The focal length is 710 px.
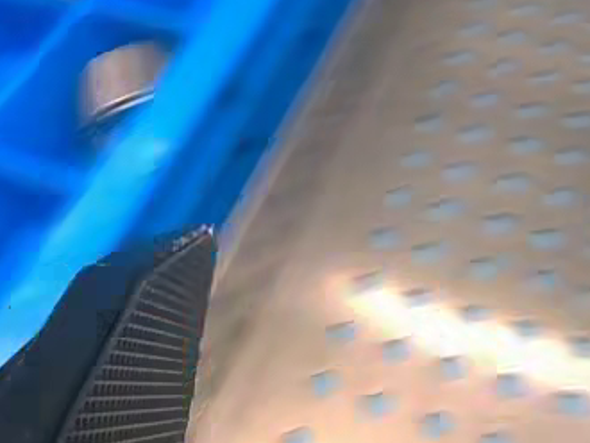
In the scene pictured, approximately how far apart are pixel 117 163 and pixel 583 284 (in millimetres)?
139

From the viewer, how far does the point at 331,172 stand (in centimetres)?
23.7

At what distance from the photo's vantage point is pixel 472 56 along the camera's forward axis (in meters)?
0.263

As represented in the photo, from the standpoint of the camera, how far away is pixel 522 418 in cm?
19.1

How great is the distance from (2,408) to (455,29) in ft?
0.792

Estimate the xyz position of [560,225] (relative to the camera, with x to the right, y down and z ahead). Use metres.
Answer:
(0.086, 0.002, 0.221)

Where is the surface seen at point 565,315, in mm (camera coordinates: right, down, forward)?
(80, 28, 205)

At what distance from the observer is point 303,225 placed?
0.228 metres

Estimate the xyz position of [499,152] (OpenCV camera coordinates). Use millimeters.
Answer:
(71, -24, 239)

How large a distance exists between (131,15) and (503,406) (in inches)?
6.45

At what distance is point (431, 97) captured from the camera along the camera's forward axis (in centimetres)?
25.3

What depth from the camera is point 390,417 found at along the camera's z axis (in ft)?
0.649

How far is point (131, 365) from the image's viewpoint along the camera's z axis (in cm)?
7.5

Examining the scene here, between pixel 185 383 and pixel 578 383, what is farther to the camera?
pixel 578 383

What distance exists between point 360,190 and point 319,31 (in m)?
0.057

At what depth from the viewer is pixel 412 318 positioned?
0.694 feet

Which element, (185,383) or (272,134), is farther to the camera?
(272,134)

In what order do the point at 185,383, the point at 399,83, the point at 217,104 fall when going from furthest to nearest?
1. the point at 399,83
2. the point at 217,104
3. the point at 185,383

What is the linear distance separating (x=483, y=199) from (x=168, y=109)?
0.109 m

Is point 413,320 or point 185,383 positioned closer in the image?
point 185,383

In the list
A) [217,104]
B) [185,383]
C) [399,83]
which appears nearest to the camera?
[185,383]

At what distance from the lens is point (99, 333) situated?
7.1 cm

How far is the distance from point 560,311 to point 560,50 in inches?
4.38
